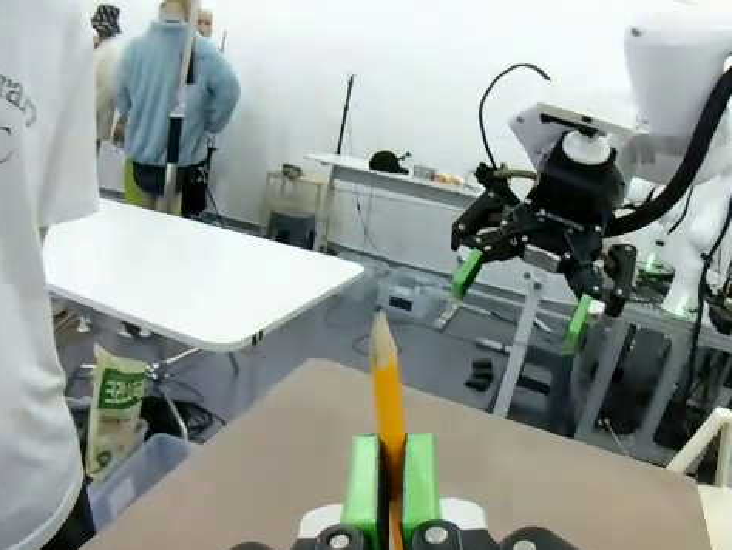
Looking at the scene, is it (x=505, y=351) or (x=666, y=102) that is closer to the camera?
(x=666, y=102)

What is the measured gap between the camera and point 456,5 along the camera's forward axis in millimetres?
3575

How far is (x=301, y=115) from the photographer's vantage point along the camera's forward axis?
4192 mm

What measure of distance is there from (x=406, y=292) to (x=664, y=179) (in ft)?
10.720

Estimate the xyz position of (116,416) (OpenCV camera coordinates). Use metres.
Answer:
(-0.810, 0.441, 1.650)

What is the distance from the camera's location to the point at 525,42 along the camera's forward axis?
11.362ft

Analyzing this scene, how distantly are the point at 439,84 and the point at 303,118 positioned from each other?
108.4cm

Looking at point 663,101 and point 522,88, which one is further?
point 522,88

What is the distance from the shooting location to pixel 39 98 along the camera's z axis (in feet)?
1.393

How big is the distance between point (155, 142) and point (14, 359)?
223.6cm

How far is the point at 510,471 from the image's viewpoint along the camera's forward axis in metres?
0.637

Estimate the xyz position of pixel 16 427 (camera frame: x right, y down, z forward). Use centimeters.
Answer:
(-33.5, 13.7, 44.8)

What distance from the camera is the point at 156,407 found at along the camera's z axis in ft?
6.530

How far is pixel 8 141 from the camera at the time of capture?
0.394 meters

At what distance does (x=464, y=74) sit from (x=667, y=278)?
195.2 centimetres

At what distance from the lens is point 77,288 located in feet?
3.067

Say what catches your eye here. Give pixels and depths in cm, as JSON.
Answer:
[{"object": "pen", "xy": [389, 393], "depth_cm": 14.3}]
